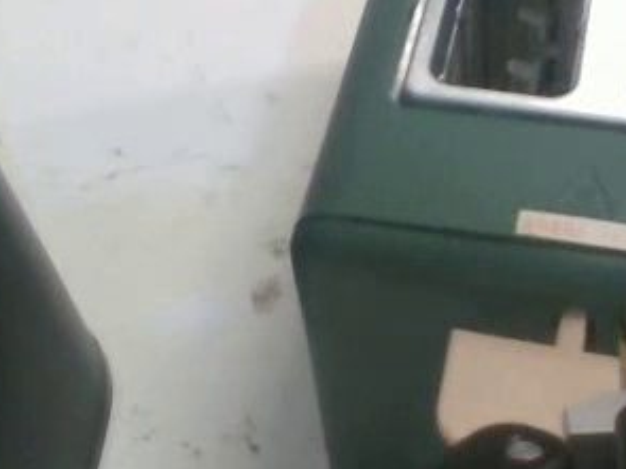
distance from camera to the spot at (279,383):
44.3 centimetres.
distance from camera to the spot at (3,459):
36.0 centimetres.
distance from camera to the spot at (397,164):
28.1 centimetres.
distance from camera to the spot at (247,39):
54.4 centimetres.
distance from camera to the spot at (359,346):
30.3 centimetres.
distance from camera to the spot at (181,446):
43.3 centimetres.
